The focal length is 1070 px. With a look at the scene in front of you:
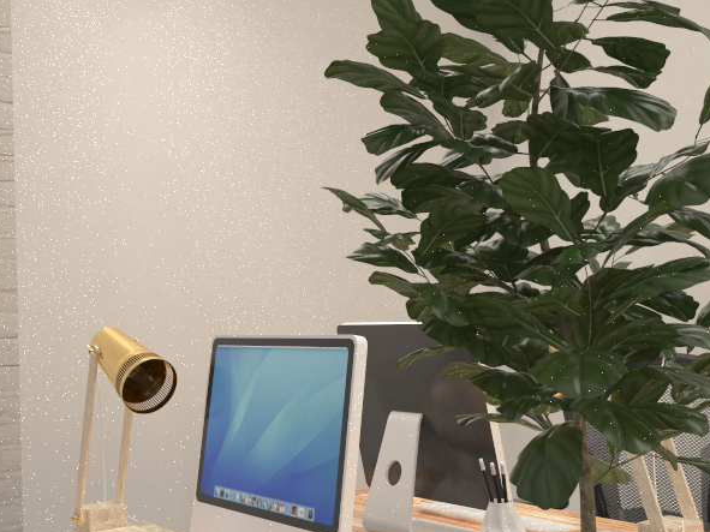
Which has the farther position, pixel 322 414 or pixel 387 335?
pixel 387 335

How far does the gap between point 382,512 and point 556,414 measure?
69.0 inches

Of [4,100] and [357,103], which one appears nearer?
[4,100]

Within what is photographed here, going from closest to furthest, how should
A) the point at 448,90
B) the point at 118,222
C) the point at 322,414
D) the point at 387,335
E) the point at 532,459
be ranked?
the point at 532,459
the point at 448,90
the point at 322,414
the point at 387,335
the point at 118,222

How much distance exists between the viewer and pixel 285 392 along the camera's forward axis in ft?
6.33

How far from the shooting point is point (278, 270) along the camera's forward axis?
3.61 meters

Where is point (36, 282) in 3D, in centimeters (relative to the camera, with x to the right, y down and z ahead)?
(-93, 5, 308)

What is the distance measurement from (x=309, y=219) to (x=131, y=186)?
0.68 meters

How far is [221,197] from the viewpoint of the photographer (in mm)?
3485

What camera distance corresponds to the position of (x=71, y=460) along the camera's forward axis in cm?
312

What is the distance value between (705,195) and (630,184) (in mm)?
183

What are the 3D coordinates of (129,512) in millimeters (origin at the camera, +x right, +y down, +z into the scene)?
(-684, 745, 3230)

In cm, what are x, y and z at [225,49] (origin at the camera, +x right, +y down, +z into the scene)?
(-43, -73, 352)

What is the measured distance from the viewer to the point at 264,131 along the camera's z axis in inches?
142

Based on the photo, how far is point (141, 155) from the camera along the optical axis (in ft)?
10.9

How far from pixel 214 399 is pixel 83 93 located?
57.1 inches

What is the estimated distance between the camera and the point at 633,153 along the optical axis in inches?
42.1

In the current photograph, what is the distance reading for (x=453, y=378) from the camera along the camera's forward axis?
7.75 feet

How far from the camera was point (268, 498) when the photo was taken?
6.30ft

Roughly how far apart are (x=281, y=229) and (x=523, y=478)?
2627 millimetres

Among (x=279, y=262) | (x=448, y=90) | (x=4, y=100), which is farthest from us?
(x=279, y=262)

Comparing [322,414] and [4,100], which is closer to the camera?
[322,414]

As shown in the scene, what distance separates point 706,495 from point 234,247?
159 centimetres
